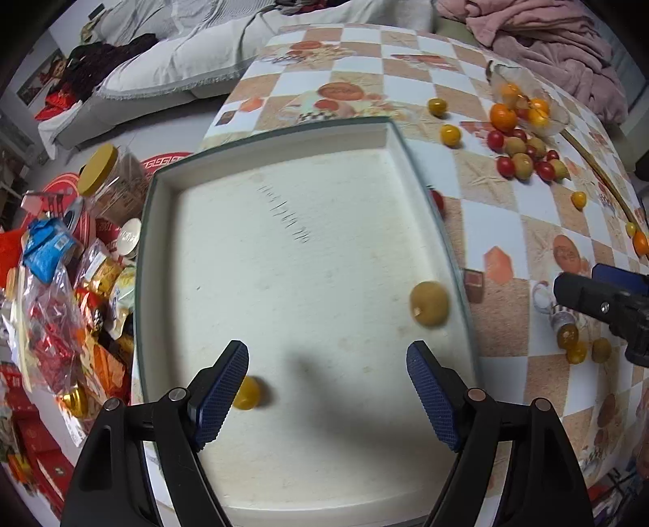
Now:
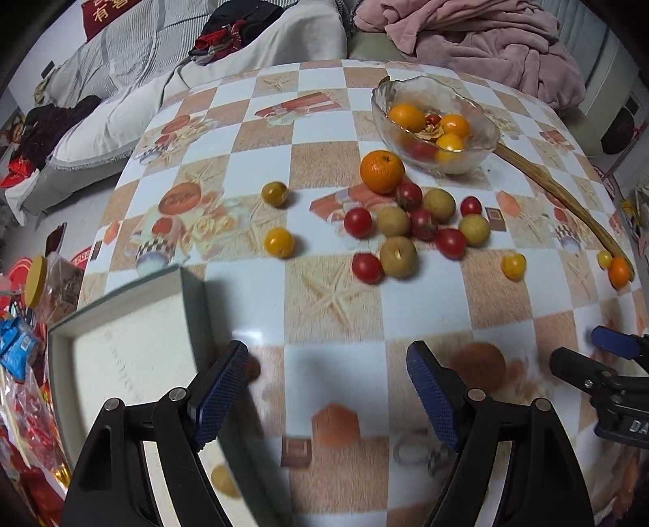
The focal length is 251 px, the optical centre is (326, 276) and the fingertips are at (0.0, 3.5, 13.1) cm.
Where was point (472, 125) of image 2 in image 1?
[551, 110]
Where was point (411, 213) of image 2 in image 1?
[526, 145]
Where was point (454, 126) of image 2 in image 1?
[540, 106]
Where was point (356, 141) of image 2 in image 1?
[477, 96]
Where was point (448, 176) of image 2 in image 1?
[535, 135]
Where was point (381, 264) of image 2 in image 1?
[514, 166]
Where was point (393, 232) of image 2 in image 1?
[519, 151]
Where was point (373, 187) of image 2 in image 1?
[498, 125]
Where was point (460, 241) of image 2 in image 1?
[552, 171]
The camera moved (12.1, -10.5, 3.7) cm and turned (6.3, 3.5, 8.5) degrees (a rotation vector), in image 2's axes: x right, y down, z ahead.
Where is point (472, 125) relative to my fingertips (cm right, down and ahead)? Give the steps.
Match in image 1: (551, 110)
Lens distortion: too large to triangulate
Estimated depth ≈ 19.6 cm
Right of the camera ≈ 15.4 cm
Down from the camera ≈ -16.0 cm
From the fingertips = (right, down, depth) − fingertips = (15.4, -16.0, 19.6) − (0.0, 3.5, 13.1) = (15.4, -19.5, 6.5) cm
If I closed now, would that point be between the fingertips? no
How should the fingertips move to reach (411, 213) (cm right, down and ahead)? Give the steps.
Match in image 1: (526, 145)
Lens distortion: too large to triangulate
Estimated depth ≈ 17.1 cm
Right of the camera ≈ 6.2 cm
Down from the camera ≈ -4.6 cm
From the fingertips = (right, down, depth) − fingertips = (6.2, -4.6, 17.1) − (0.0, 3.5, 13.1) = (6.2, -8.1, 4.0) cm
If I closed now, would that point be between the fingertips? no
